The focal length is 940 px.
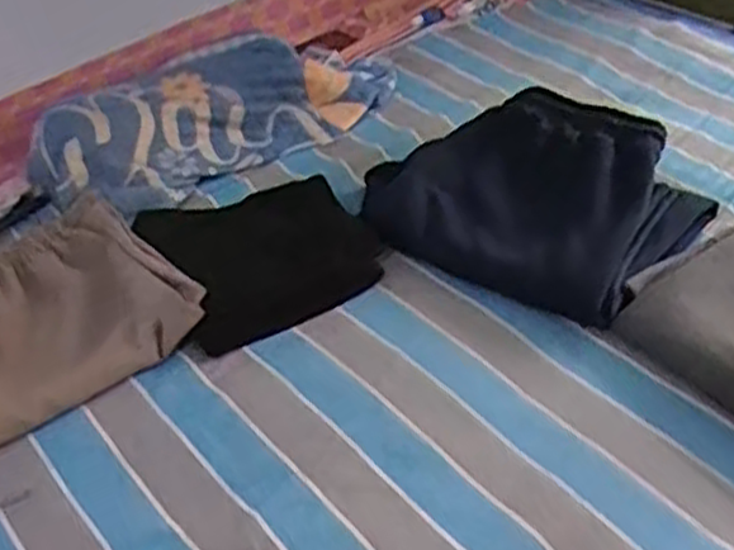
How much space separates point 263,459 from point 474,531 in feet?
0.60

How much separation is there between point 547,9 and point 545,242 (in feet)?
1.95

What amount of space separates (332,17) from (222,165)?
0.44m

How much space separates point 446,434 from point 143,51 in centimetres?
71.8

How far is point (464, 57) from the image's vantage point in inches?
52.98

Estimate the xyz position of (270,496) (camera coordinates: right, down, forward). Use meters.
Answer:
(-0.078, 0.180, 0.758)

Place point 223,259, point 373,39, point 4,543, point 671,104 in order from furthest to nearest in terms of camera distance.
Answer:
point 373,39, point 671,104, point 223,259, point 4,543

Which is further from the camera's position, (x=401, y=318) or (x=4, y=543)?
(x=401, y=318)

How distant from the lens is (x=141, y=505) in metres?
0.75

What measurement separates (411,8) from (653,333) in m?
0.78

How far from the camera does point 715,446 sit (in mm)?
808

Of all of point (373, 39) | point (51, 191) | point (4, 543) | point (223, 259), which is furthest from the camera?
point (373, 39)

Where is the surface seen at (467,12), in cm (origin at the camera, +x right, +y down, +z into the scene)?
(15.2, -40.0, 143.5)

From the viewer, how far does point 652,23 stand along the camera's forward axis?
139.1cm

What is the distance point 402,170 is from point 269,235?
0.17m

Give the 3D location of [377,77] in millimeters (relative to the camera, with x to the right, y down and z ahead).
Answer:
(14, -271, 1293)

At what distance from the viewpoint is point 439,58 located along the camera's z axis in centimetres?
135.3

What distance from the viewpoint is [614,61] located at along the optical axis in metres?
1.30

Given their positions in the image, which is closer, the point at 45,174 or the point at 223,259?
the point at 223,259

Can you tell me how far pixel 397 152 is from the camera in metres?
1.17

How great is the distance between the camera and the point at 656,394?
840mm

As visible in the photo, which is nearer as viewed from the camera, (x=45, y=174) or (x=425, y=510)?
(x=425, y=510)

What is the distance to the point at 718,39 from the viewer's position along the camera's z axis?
4.452 feet
